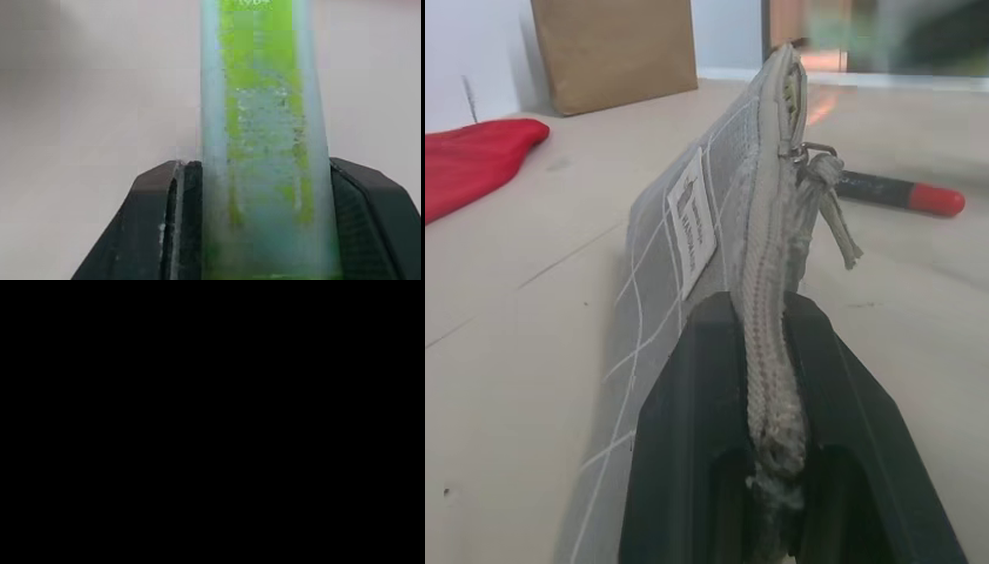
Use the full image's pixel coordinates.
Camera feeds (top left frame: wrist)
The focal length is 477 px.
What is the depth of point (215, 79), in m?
0.096
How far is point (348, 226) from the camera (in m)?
0.078
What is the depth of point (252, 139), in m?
0.088
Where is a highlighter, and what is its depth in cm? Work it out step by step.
Position in the image: (253, 115)
Endpoints: (202, 182), (330, 180)
Span in pixels = sqrt((330 - 202)^2 + (182 - 180)^2) = 128 px
Real span ≈ 2.3 cm
Distance = focal length * real span / span in pixels = 477 * 2.3 / 128 = 8.6 cm
